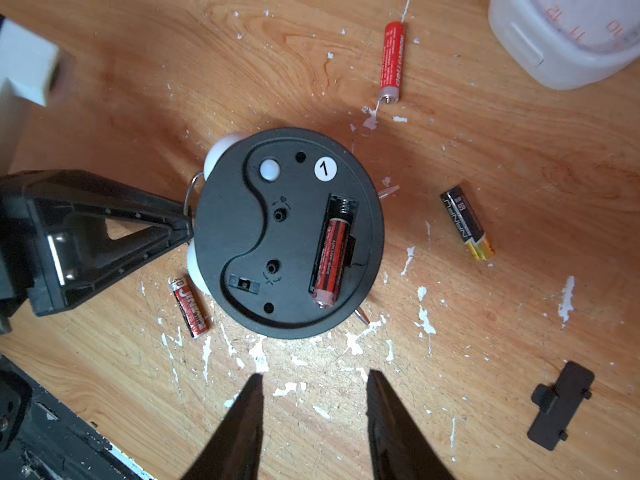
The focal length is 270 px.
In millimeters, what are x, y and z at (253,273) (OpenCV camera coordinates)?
(-42, 19, 166)

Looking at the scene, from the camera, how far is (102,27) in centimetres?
24.3

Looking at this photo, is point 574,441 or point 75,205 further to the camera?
point 574,441

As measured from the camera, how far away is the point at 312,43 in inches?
8.13

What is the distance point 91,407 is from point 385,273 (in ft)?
0.99

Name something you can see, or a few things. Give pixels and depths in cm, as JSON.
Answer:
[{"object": "counter", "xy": [524, 165], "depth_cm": 18.2}, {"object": "alarm", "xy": [274, 232], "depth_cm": 16.3}, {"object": "battery", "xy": [330, 259], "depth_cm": 15.2}, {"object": "white clock", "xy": [585, 37], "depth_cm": 14.9}, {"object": "cover", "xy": [561, 407], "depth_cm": 18.3}]

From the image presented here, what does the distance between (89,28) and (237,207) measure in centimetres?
24.8

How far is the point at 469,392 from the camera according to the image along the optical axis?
0.20 meters

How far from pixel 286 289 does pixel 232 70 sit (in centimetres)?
17.7

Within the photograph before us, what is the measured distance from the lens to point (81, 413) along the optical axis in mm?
263

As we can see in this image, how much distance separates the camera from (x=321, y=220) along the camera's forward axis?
158mm

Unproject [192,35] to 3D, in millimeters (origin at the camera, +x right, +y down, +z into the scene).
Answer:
(-110, -164, 226)

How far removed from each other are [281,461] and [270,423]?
0.03 meters

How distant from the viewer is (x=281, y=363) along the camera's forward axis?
0.22 metres

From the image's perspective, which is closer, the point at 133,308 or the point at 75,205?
the point at 75,205

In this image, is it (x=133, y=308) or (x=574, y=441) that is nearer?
(x=574, y=441)

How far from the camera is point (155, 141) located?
23.6 cm

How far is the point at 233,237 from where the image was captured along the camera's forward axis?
164 millimetres
